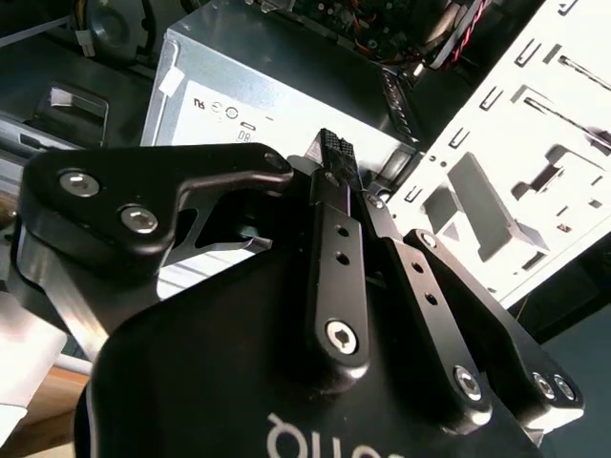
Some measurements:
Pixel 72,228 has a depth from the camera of 69 millimeters.
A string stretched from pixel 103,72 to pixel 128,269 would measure 309 millimeters.
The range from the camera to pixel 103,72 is 314 millimeters.
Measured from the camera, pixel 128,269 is 72 millimeters away.
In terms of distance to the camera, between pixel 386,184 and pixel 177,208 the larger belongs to pixel 386,184.
